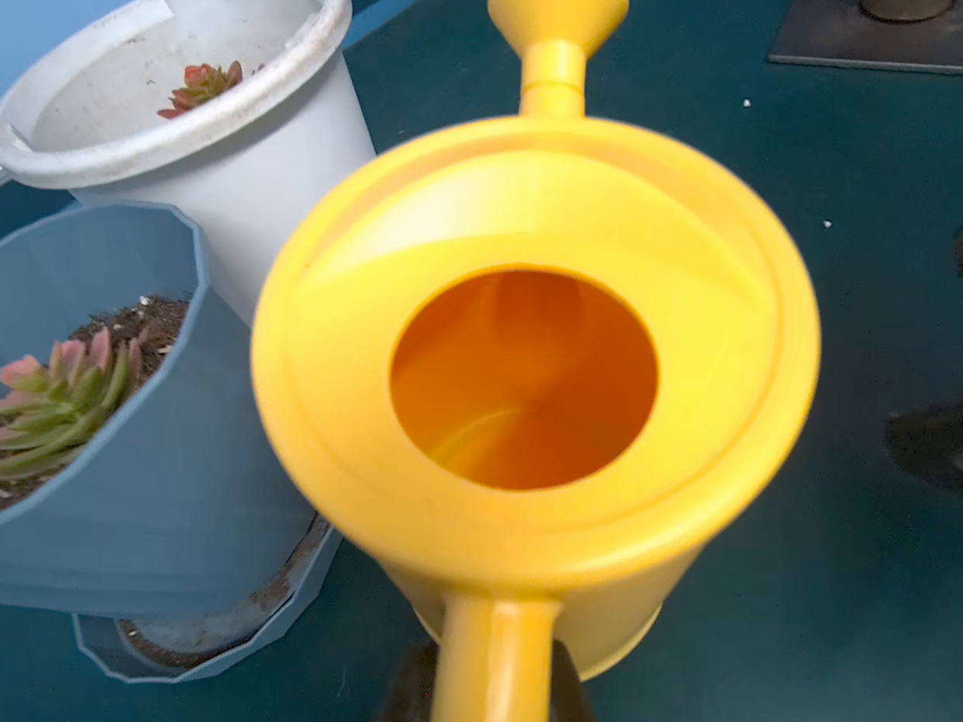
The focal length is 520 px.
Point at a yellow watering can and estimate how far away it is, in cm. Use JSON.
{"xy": [568, 246], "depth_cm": 9.3}
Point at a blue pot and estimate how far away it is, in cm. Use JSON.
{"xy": [173, 519], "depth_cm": 16.5}
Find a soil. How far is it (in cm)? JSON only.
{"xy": [157, 314], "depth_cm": 21.6}
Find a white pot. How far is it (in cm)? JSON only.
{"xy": [241, 162], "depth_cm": 21.1}
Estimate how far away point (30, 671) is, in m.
0.24
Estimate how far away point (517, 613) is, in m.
0.07
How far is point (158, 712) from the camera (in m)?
0.22
